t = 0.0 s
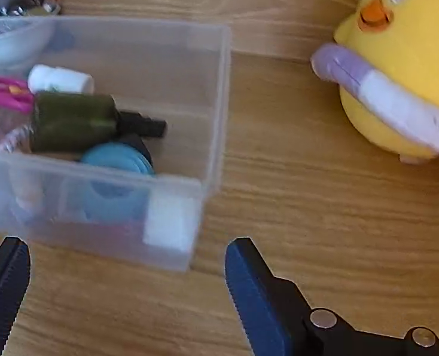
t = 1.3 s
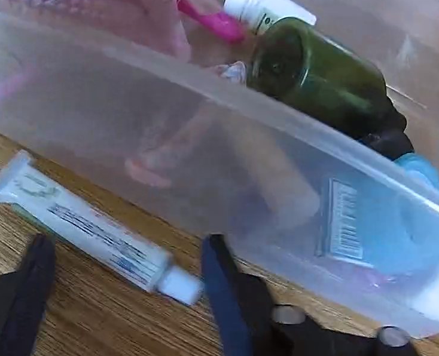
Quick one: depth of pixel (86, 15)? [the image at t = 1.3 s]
70 mm
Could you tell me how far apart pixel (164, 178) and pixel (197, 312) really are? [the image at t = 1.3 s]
49 mm
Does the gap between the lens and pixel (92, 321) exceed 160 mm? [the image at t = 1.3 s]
no
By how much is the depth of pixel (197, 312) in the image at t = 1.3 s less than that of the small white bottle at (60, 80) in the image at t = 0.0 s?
136 mm
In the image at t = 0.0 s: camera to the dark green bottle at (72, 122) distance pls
210 mm
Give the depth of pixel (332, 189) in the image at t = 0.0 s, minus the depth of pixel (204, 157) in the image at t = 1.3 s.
157 mm
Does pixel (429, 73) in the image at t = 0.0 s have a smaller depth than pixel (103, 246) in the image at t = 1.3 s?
no
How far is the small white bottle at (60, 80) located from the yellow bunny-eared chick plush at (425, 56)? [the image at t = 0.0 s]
263 mm
